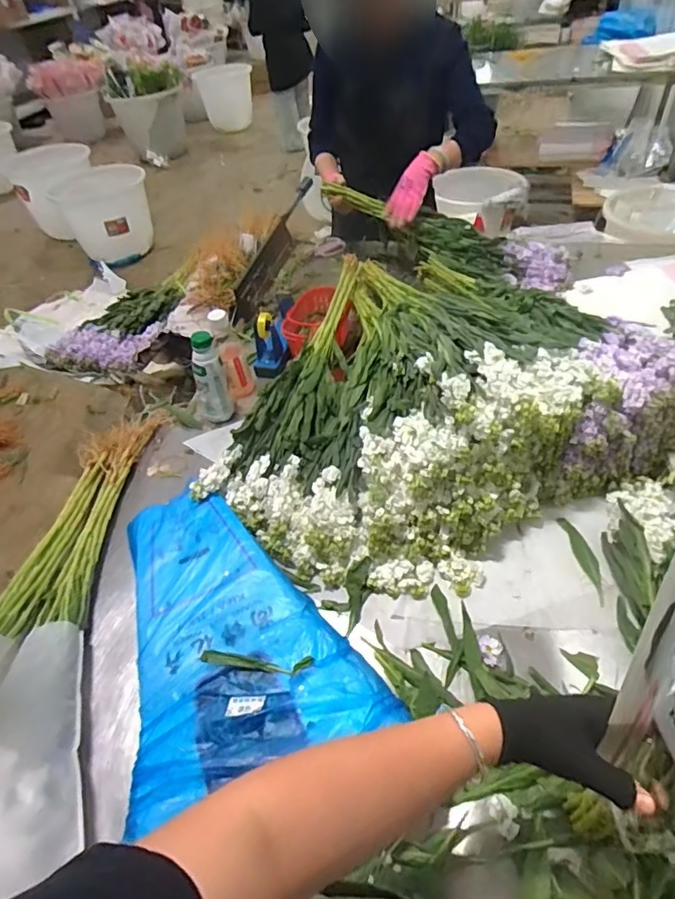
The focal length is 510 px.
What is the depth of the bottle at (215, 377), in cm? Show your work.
Edge pixels: (196, 331), (223, 424)
Actual size: about 20.0 cm
Size in pixels = sqrt((223 - 196)^2 + (424 - 331)^2) = 97 px
Distance from the camera = focal length * actual size / size in pixels = 510 * 20.0 / 97 = 105.2 cm
